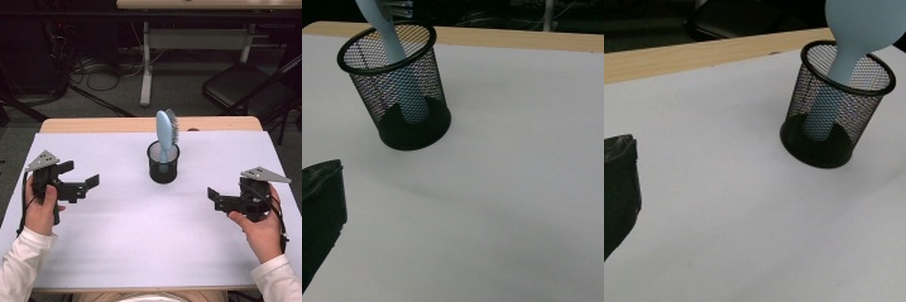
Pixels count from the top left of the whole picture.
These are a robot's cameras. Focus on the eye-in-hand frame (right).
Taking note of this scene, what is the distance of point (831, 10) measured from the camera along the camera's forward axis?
0.855 feet

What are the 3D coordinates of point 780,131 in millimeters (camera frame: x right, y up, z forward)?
(29, 22, 351)

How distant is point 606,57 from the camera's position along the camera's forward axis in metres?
0.428

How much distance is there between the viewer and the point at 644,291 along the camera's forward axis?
0.687 ft

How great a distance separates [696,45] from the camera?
1.638ft

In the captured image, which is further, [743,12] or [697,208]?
[743,12]

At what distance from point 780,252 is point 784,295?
33 mm

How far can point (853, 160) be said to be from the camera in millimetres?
342

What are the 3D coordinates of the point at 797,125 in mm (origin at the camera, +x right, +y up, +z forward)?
(42, 25, 307)

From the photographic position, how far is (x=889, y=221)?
290 millimetres

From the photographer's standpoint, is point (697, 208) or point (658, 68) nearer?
point (697, 208)

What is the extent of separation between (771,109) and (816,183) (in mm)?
116

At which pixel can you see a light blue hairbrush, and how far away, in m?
(868, 9), 0.241 m

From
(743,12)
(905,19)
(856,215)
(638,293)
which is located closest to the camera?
(638,293)

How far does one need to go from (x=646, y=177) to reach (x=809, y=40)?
0.453 m

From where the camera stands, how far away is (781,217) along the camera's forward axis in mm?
271

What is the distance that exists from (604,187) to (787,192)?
0.227 metres

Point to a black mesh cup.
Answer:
[838, 109]

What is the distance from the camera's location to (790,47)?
563 mm
